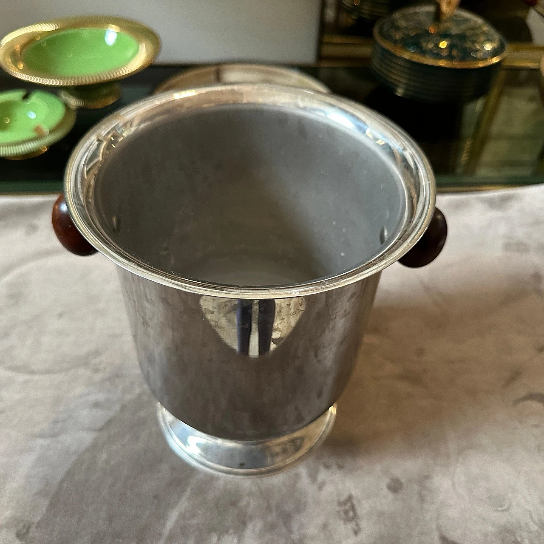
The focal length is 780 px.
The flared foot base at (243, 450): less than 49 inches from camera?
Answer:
yep
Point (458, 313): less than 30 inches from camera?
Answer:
yep
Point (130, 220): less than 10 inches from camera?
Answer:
nope
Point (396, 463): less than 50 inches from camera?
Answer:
yep
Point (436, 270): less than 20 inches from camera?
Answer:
nope
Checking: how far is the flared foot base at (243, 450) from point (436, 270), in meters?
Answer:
0.228
